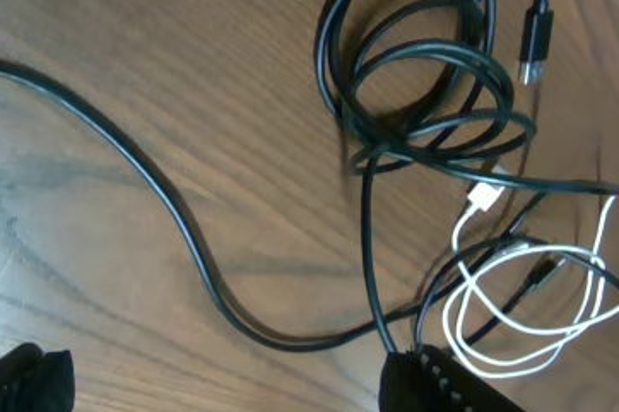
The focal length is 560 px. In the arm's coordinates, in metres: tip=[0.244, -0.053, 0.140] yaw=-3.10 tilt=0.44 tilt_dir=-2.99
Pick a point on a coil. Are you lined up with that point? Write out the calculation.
Coil: at (430, 60)
Spot straight below the gripper: (64, 124)
Offset right in the picture ≈ 0.184 m
Offset up in the picture ≈ 0.013 m
Picture right, in the arm's axes = (cos(yaw), sin(yaw)) = (cos(-3.10), sin(-3.10)) = (-0.999, -0.042)
Picture up, in the arm's axes = (-sin(yaw), cos(yaw)) = (0.042, -0.999)
Move = offset right · picture right + offset up · picture up = 0.184 · (-0.999, -0.042) + 0.013 · (0.042, -0.999) = (-0.183, -0.021) m
New position = tip + move = (0.244, -0.053) + (-0.183, -0.021) = (0.061, -0.074) m
Distance to move = √((-0.183)² + (-0.021)²) = 0.184 m
Lined up (within 0.02 m)? 0.184 ≥ 0.02, so no
